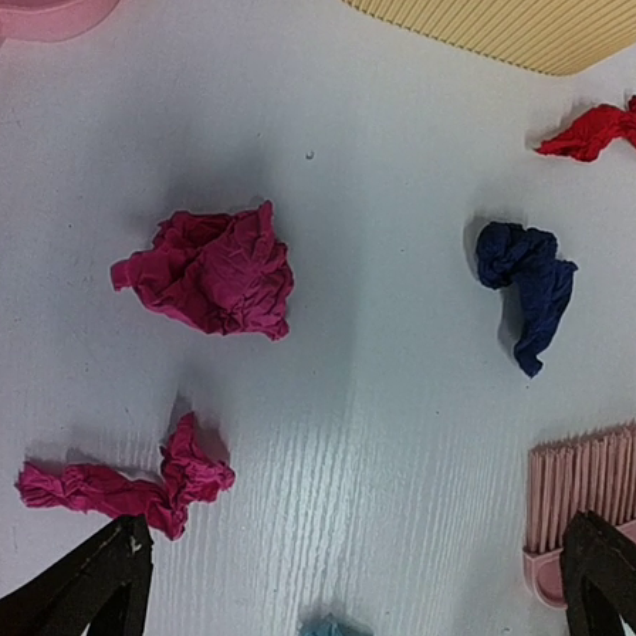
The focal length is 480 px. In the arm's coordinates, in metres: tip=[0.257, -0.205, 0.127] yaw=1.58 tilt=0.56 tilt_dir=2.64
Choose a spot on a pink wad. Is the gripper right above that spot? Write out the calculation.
Pink wad: at (215, 273)
Where the gripper would land: (277, 427)
Offset right in the image: about -0.027 m
Offset up in the image: about 0.067 m
Image right, in the arm's axes = (cos(yaw), sin(yaw)) = (cos(1.58), sin(1.58)) = (-0.009, 1.000)
Image up, in the arm's axes = (-sin(yaw), cos(yaw)) = (-1.000, -0.009)
Move = offset right * image right + offset up * image up = -0.027 * (-0.009, 1.000) + 0.067 * (-1.000, -0.009) = (-0.067, -0.028) m
Goal = tip + move = (0.257, -0.205) + (-0.067, -0.028) = (0.190, -0.233) m
Length of the move = sqrt((-0.067)^2 + (-0.028)^2) = 0.073 m
Lined up (within 0.02 m)? 0.073 >= 0.02, so no
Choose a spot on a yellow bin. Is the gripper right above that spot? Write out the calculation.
Yellow bin: at (555, 22)
Where the gripper would land: (277, 427)
Offset right in the image: about 0.119 m
Offset up in the image: about 0.191 m
Image right, in the arm's axes = (cos(yaw), sin(yaw)) = (cos(1.58), sin(1.58)) = (-0.009, 1.000)
Image up, in the arm's axes = (-sin(yaw), cos(yaw)) = (-1.000, -0.009)
Move = offset right * image right + offset up * image up = 0.119 * (-0.009, 1.000) + 0.191 * (-1.000, -0.009) = (-0.192, 0.117) m
Goal = tip + move = (0.257, -0.205) + (-0.192, 0.117) = (0.065, -0.088) m
Length of the move = sqrt((-0.192)^2 + 0.117^2) = 0.225 m
Lined up (within 0.02 m)? 0.225 >= 0.02, so no
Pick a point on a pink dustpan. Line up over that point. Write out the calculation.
Pink dustpan: at (19, 12)
Where the gripper would land: (277, 427)
Offset right in the image: about -0.131 m
Offset up in the image: about 0.187 m
Image right, in the arm's axes = (cos(yaw), sin(yaw)) = (cos(1.58), sin(1.58)) = (-0.009, 1.000)
Image up, in the arm's axes = (-sin(yaw), cos(yaw)) = (-1.000, -0.009)
Move = offset right * image right + offset up * image up = -0.131 * (-0.009, 1.000) + 0.187 * (-1.000, -0.009) = (-0.186, -0.133) m
Goal = tip + move = (0.257, -0.205) + (-0.186, -0.133) = (0.071, -0.338) m
Length of the move = sqrt((-0.186)^2 + (-0.133)^2) = 0.229 m
Already lined up (within 0.02 m)? 0.229 >= 0.02, so no
